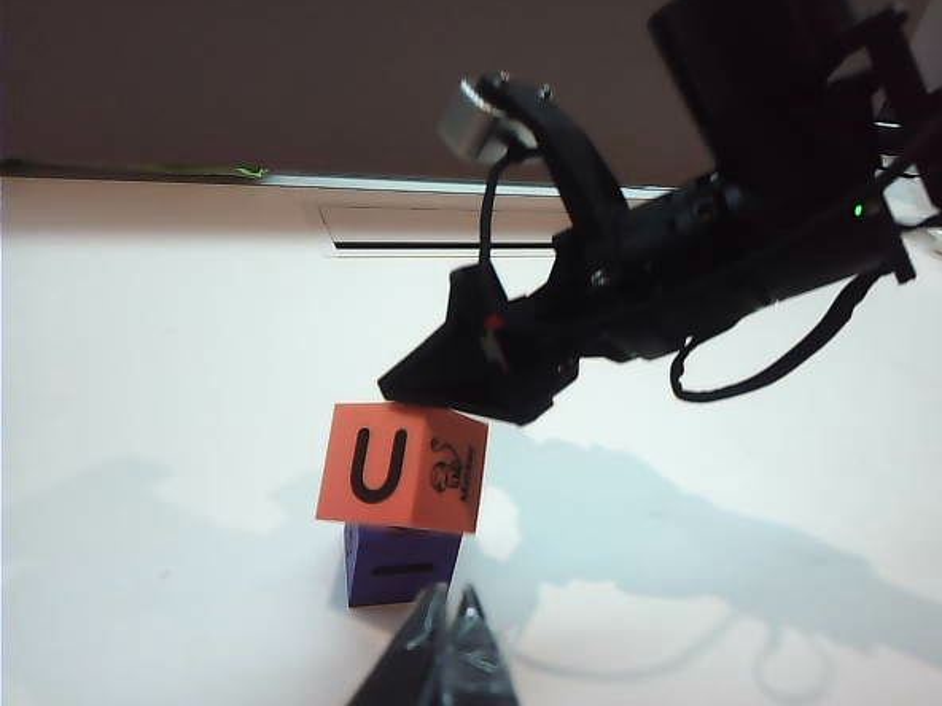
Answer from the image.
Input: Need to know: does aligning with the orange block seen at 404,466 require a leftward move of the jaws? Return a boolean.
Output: True
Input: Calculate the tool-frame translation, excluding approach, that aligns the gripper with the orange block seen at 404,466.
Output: You'd move 1.8 inches to the left and 5.1 inches down.
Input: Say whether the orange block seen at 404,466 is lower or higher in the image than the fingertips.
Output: The orange block seen at 404,466 is higher in the image.
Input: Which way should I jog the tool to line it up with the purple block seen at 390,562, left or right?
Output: Looks like left.
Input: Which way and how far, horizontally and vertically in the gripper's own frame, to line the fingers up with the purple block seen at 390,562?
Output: The sideways and vertical offset from the gripper's axis to the purple block seen at 390,562 is 2.3 inches to the left and 7.7 inches down.
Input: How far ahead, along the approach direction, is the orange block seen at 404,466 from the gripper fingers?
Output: 7.3 inches along the approach axis.
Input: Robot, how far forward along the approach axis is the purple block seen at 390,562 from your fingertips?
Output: 7.5 inches or so.
